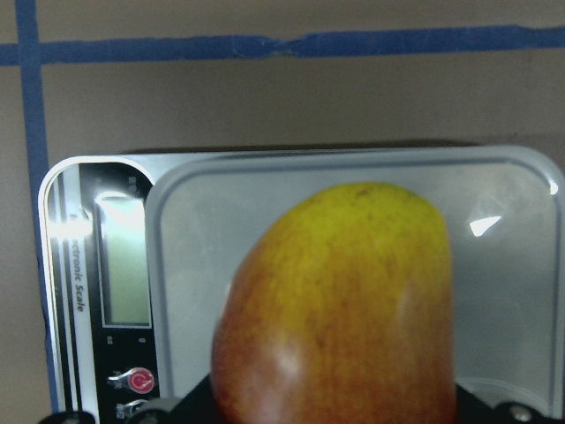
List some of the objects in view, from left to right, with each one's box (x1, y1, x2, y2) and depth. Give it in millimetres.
- electronic kitchen scale: [40, 147, 565, 424], 166 mm
- clear plastic tray: [147, 147, 565, 418], 140 mm

